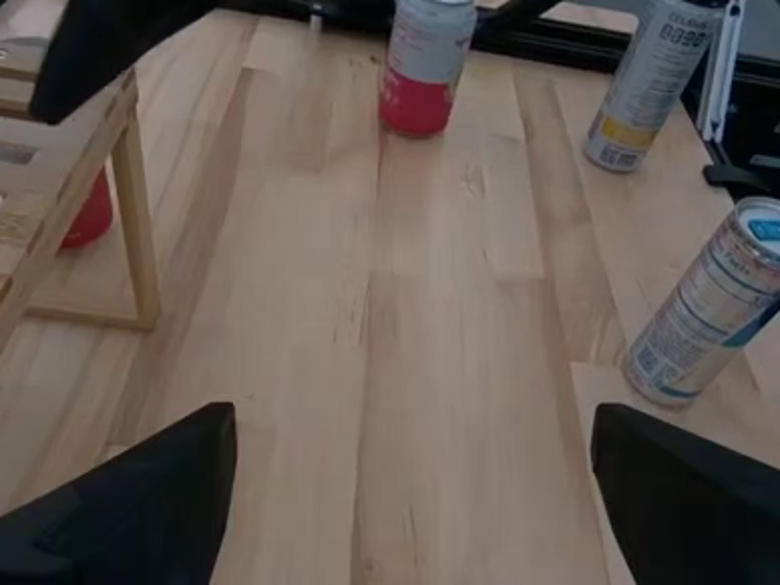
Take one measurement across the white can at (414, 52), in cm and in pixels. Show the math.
True span ≈ 6.4 cm
Edges: (388, 47), (463, 62)
Apparent span = √((463 − 388)² + (62 − 47)²) = 76 px
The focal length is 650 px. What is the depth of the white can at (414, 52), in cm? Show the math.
Distance = focal length × true span / apparent span = 650 × 6.4 / 76 = 54.7 cm
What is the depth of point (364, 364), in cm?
41.7
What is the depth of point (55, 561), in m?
0.057
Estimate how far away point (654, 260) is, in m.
0.535
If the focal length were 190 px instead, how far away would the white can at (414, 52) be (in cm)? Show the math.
Distance = focal length × true span / apparent span = 190 × 6.4 / 76 = 16.0 cm
